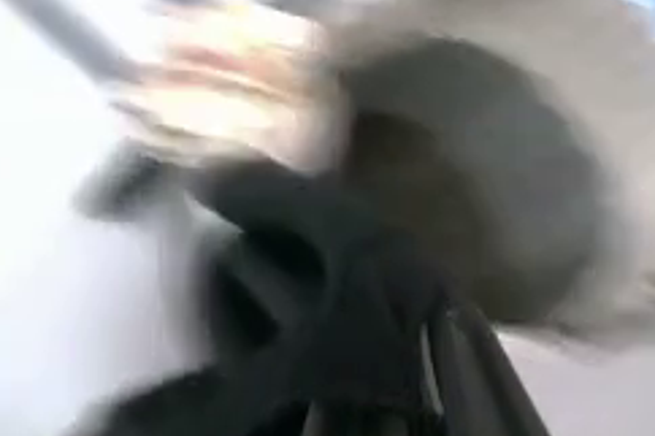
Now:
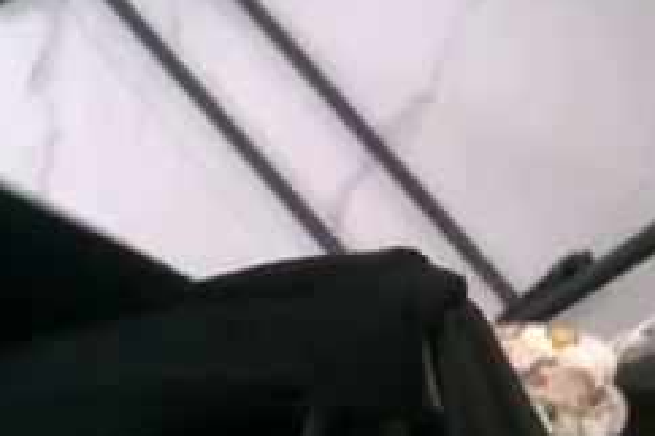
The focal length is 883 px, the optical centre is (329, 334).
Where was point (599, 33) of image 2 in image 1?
out of view
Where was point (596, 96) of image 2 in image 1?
out of view
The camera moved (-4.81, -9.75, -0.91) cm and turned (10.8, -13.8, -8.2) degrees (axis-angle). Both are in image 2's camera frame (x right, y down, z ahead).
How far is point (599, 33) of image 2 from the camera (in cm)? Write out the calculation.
In image 1: out of view, so can't triangulate
Depth: about 130.6 cm
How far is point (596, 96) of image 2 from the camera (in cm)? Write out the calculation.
In image 1: out of view, so can't triangulate
Depth: about 127.1 cm
